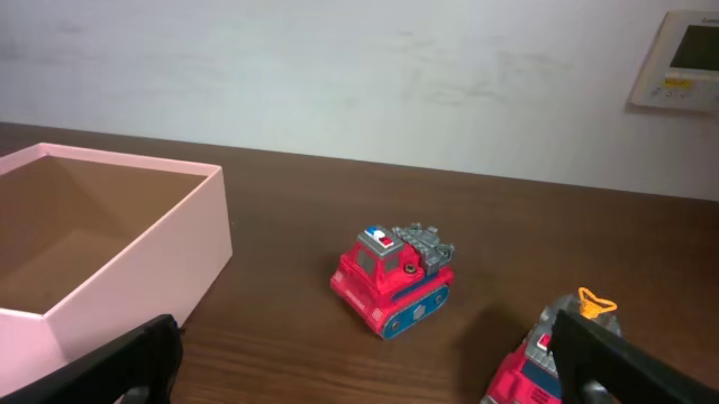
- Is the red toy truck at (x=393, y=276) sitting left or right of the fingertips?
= right
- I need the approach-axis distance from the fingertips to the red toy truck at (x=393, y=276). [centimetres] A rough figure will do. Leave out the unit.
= 17
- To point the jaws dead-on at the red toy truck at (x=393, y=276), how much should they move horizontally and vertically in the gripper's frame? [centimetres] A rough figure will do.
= right by 3, down by 10
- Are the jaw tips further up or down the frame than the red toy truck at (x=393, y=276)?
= down
